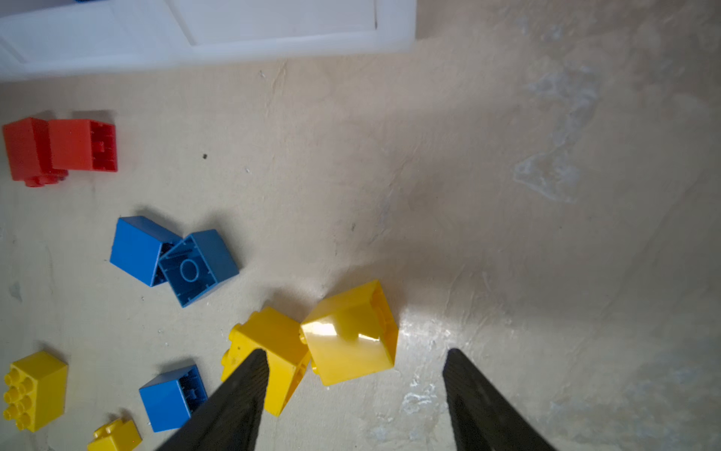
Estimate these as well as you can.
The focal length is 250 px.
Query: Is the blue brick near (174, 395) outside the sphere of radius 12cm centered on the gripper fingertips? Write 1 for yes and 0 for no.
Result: 1
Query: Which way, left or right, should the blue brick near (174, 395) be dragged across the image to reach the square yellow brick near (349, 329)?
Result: Right.
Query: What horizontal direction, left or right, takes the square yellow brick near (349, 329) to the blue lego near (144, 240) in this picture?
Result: Left.
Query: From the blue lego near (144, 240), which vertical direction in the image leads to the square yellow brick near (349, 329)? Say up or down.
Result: Down.
